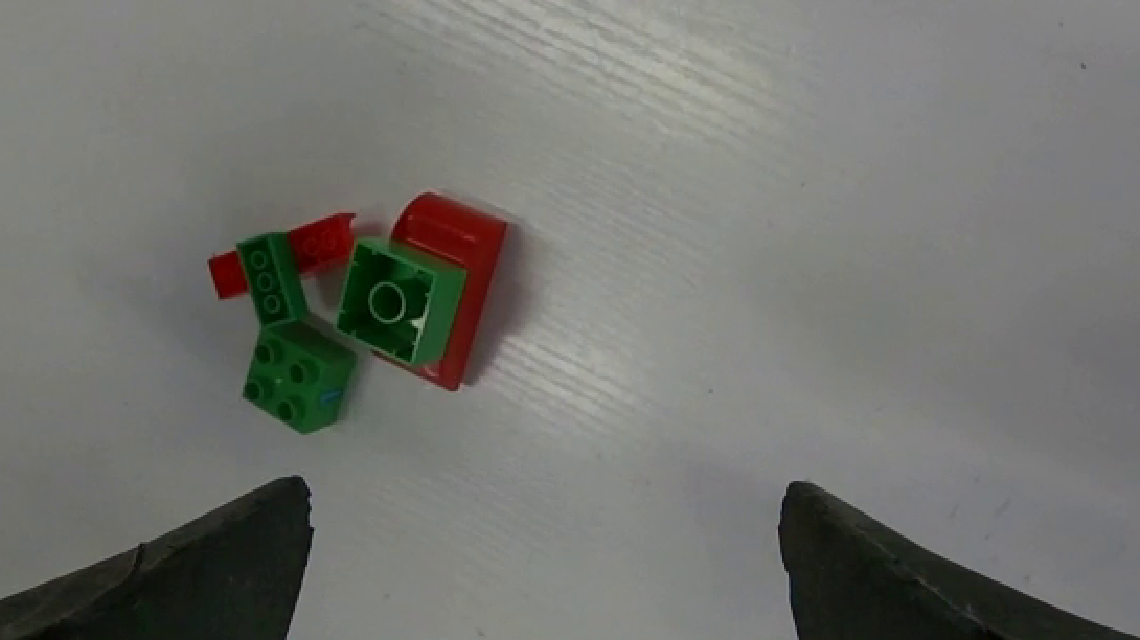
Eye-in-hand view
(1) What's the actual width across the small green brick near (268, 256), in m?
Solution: I'd estimate 0.018 m.
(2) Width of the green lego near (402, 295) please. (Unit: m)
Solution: Maybe 0.036 m.
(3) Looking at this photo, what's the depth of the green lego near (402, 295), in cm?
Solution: The camera is 25.4 cm from the green lego near (402, 295).
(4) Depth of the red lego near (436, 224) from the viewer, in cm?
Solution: About 27.1 cm from the camera.
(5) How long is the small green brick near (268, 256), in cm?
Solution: close to 3.1 cm
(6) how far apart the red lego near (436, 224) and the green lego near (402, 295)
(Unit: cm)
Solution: About 3.1 cm, straight-line.
